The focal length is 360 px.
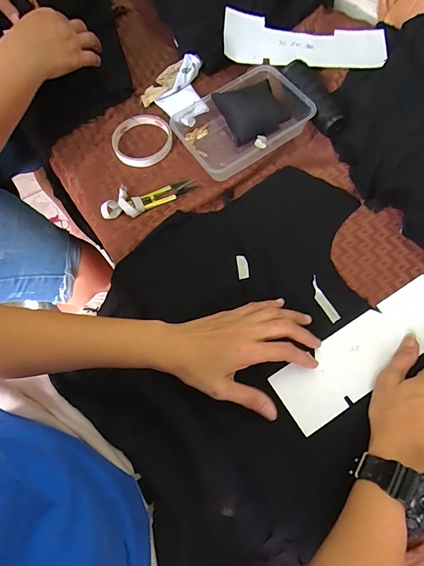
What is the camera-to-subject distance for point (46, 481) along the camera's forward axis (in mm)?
310

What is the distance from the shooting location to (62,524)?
293 millimetres

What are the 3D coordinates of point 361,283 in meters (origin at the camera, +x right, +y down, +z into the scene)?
(0.184, 0.001, 0.442)

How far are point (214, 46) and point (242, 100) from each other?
4.47 inches

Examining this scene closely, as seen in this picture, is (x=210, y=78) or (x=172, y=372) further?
(x=210, y=78)

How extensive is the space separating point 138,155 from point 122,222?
108 millimetres

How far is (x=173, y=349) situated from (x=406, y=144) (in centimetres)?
34.0

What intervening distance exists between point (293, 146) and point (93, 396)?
43.5 centimetres

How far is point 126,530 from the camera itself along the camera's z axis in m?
0.384

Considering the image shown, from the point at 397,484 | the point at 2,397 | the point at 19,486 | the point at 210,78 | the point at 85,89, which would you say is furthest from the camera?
the point at 210,78

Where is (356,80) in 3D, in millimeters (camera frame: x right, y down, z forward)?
(206, -289, 514)

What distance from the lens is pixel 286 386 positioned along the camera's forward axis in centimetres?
39.9

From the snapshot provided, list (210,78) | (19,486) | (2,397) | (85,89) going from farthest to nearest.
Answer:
(210,78)
(85,89)
(2,397)
(19,486)

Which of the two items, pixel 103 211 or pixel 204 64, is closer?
pixel 103 211

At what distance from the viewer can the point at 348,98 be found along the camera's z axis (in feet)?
1.638

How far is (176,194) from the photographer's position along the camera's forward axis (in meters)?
0.481

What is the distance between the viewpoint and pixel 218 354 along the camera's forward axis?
1.196ft

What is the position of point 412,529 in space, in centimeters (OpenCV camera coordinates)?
(16.8, 20.6, 30.0)

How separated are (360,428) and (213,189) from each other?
0.337 metres

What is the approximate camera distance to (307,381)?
1.313 feet

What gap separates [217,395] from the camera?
1.211 feet

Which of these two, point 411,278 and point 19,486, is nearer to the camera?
point 19,486

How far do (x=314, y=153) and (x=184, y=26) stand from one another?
29.8cm
